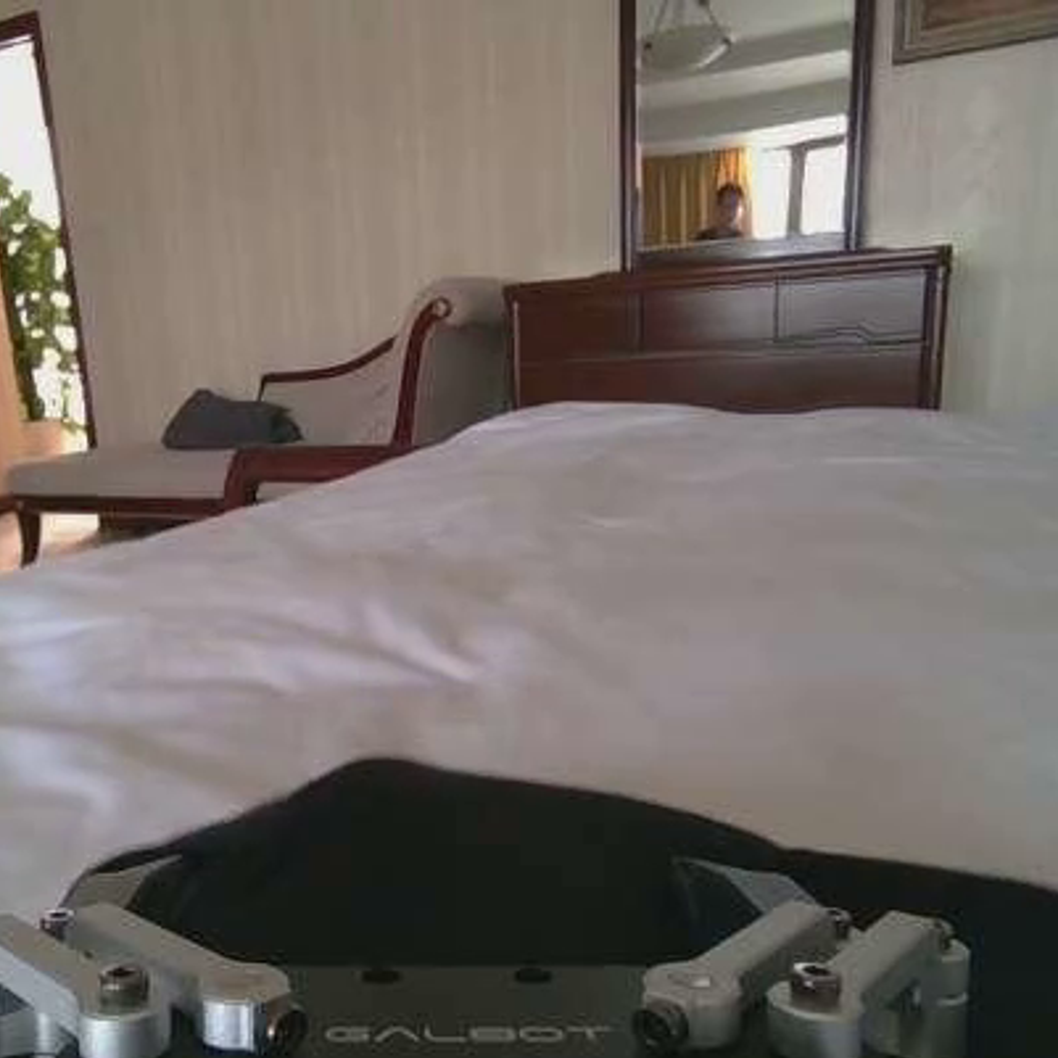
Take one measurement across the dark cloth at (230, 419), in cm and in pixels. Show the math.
Real size ~ 43.1 cm
Endpoints: (172, 419), (291, 419)
Size in the image = 291 - 172 = 119 px
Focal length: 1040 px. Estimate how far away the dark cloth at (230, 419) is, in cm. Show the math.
Distance = focal length * real size / size in the image = 1040 * 43.1 / 119 = 376.7 cm
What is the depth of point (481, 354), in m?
3.171
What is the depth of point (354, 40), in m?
3.492
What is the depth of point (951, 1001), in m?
0.148
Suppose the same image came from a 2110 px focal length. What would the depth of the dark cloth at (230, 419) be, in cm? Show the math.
Distance = focal length * real size / size in the image = 2110 * 43.1 / 119 = 764.2 cm
